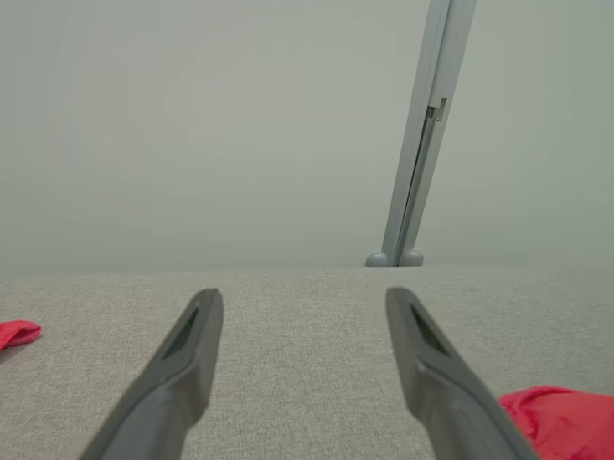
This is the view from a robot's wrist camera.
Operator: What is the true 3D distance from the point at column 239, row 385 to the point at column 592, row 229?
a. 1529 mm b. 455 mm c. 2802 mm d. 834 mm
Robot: d
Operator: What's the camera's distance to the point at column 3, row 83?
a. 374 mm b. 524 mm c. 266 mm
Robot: b
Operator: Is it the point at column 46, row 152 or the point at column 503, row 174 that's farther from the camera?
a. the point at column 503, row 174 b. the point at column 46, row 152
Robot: a
